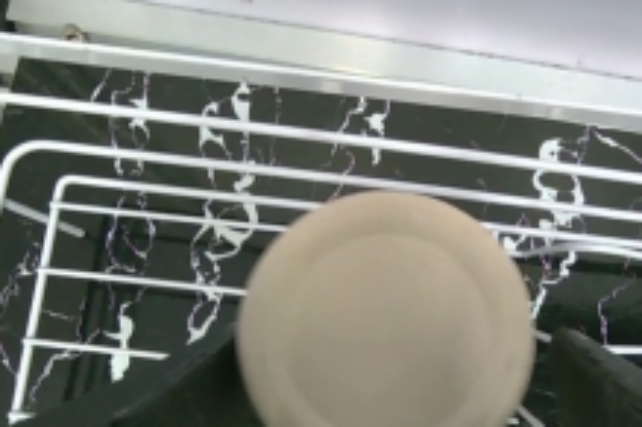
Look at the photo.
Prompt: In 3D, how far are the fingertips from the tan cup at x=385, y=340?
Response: Something like 3 cm.

